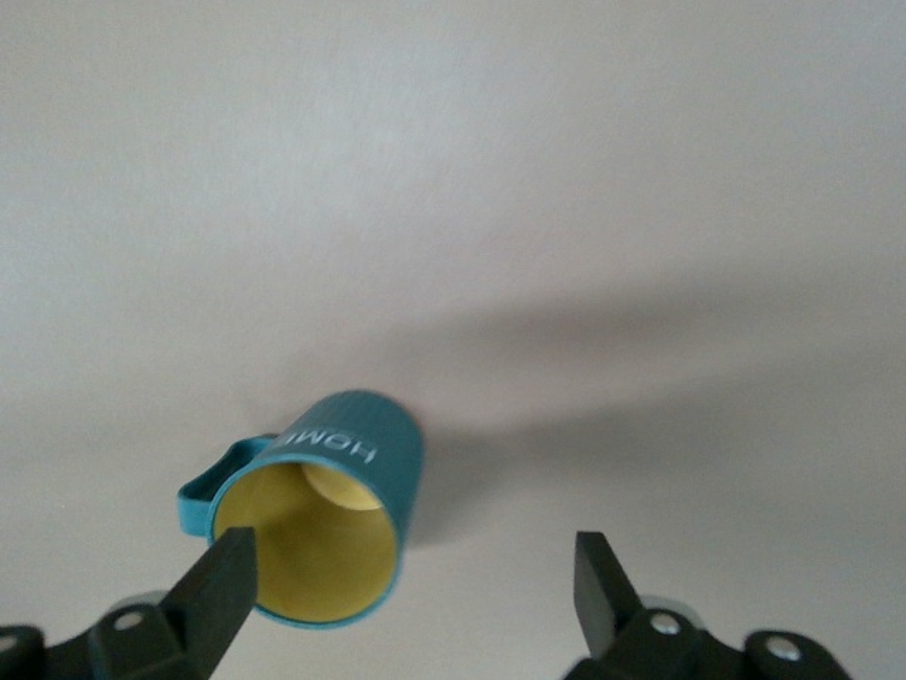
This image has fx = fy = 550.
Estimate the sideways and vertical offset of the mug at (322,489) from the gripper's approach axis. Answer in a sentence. The alignment correction needed for the mug at (322,489) in the end effector's frame is 2.5 inches left and 1.5 inches down.
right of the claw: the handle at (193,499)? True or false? False
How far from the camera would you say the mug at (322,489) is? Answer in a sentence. From the lens, the mug at (322,489) is about 12.1 inches away.
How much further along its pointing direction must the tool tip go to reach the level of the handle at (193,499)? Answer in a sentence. Depth-wise, along the approach, the handle at (193,499) lies in front of the fingers by 3.9 inches.
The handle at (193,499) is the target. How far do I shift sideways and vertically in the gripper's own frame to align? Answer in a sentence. To line the gripper up with the handle at (193,499) in its own frame, it should move 4.6 inches left and 1.1 inches down.
